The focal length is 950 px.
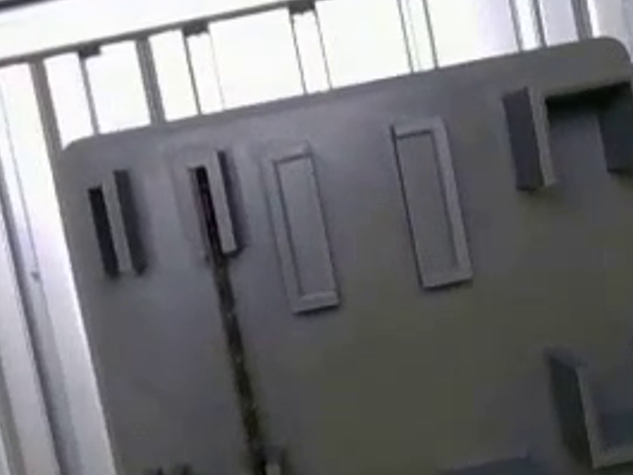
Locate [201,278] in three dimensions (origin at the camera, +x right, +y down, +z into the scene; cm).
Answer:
(-4.1, 1.5, 33.7)

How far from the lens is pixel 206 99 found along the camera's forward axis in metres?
0.345

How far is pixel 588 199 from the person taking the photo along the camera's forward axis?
1.110ft

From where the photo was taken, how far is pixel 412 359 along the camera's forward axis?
33.9 cm

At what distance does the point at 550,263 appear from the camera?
0.338m

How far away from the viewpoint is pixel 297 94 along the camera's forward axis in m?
0.343

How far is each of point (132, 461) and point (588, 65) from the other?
21.6 cm

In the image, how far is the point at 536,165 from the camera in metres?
0.308

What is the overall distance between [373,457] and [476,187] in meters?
0.104

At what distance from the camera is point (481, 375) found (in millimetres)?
340

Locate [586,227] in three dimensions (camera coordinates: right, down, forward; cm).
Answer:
(9.5, -0.3, 33.8)

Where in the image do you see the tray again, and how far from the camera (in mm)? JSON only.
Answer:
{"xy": [471, 342], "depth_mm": 339}

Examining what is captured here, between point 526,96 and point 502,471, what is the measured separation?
12.8 centimetres

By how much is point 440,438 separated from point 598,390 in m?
0.059

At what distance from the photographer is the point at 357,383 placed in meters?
0.339
